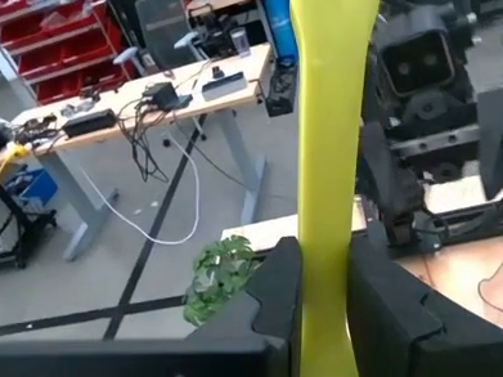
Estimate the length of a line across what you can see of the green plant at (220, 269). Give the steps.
Physical size ≈ 15.1 cm
Edge pixels: (184, 303), (248, 245)
Apparent size = √((248 - 184)² + (303 - 245)²) = 86 px
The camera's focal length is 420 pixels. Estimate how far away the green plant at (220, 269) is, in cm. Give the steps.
Depth = focal length × physical size / apparent size = 420 × 15.1 / 86 = 73.7 cm
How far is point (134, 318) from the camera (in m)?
2.098
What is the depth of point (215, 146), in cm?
340.4
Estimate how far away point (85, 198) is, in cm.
284.3
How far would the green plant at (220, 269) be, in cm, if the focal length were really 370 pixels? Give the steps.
Depth = focal length × physical size / apparent size = 370 × 15.1 / 86 = 65.0 cm
